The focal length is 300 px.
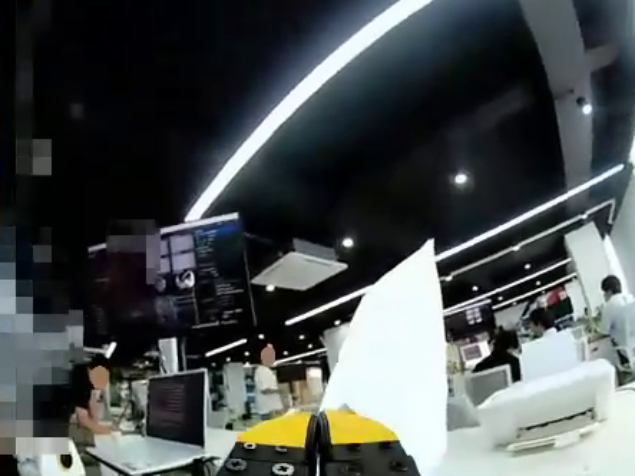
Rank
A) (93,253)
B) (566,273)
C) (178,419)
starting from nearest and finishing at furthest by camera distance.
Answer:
(178,419) < (93,253) < (566,273)

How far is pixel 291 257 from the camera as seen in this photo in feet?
10.82

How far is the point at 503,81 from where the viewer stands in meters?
1.89

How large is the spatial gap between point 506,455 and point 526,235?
16.417ft

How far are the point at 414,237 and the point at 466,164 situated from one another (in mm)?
1427

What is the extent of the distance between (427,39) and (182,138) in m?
2.00

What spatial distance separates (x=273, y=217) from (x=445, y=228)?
7.569ft

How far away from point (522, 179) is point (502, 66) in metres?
1.77

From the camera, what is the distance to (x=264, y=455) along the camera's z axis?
69 millimetres

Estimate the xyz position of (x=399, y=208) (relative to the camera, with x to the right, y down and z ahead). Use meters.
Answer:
(0.946, -0.355, 3.423)

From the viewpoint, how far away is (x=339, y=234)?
12.259 ft

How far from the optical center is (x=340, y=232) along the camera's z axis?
3.72 meters

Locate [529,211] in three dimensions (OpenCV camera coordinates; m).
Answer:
(2.841, -0.450, 3.336)

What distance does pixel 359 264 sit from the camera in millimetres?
4502

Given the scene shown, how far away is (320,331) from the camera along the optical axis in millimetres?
5420

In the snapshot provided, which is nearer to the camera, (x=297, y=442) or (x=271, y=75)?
(x=297, y=442)

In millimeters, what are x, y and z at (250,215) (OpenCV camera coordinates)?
(-718, -246, 3180)

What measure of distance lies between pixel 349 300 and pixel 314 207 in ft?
7.89

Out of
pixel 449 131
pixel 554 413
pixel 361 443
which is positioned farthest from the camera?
pixel 449 131

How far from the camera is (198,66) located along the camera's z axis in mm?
1750

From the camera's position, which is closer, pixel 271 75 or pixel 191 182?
pixel 271 75

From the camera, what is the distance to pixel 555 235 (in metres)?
4.38
